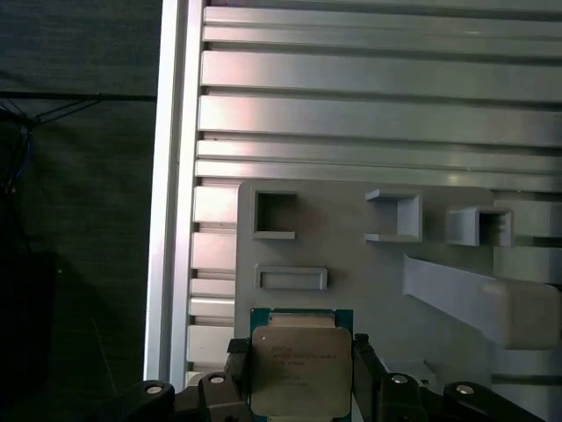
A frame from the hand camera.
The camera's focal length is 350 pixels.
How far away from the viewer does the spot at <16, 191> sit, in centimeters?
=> I'd say 115.3 centimeters.
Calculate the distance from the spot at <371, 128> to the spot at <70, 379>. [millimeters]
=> Somewhere around 1276 millimeters.
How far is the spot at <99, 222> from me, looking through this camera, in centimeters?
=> 114.8 centimeters or so.
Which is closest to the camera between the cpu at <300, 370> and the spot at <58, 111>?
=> The closer one is the cpu at <300, 370>.
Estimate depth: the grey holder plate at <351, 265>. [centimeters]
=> 29.2 centimeters.
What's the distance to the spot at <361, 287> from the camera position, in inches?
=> About 11.5 inches from the camera.
